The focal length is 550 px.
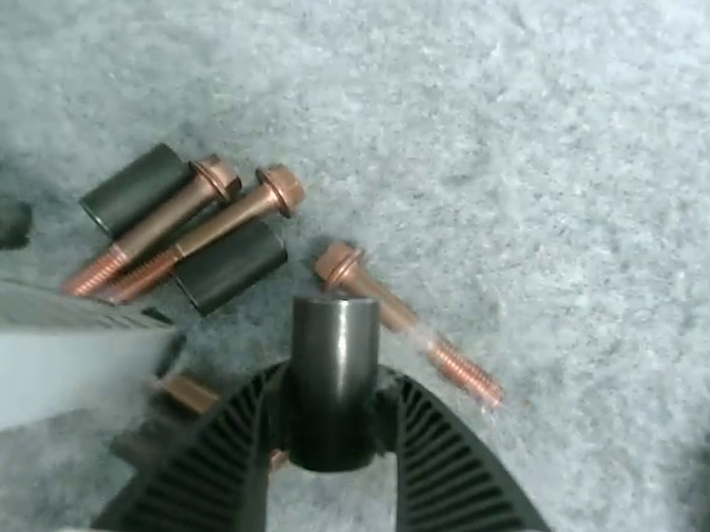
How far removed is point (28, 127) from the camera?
0.196m

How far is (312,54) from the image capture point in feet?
0.729

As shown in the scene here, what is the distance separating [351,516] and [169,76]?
168 millimetres

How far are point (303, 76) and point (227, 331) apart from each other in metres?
0.107

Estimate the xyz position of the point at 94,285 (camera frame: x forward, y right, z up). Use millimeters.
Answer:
(169, -79, -6)

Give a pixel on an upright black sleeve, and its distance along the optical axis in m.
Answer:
[334, 351], 0.115 m

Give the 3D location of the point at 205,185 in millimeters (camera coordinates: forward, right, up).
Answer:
(179, -49, 26)

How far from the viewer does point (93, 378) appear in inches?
3.81

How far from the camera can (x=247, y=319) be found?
17.4cm

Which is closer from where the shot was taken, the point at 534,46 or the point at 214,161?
the point at 214,161

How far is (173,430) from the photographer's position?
0.146 m

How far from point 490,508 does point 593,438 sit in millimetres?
100

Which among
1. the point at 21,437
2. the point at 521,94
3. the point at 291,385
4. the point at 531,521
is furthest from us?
the point at 521,94

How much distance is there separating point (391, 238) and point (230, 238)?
0.055 m

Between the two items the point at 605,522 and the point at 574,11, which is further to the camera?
the point at 574,11

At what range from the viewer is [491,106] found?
220mm

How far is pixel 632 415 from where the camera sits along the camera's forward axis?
6.76 inches

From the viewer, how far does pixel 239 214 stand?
178 millimetres
